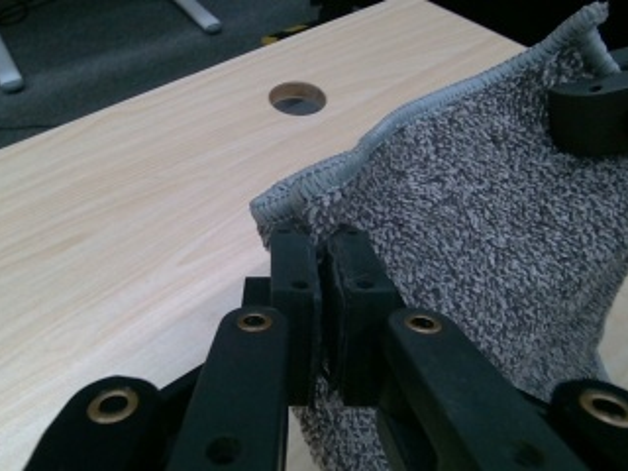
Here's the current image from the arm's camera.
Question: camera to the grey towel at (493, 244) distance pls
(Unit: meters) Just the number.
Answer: 0.137

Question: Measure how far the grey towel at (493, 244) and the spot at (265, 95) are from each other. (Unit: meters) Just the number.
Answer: 0.282

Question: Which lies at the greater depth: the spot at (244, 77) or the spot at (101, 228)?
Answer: spot at (244, 77)

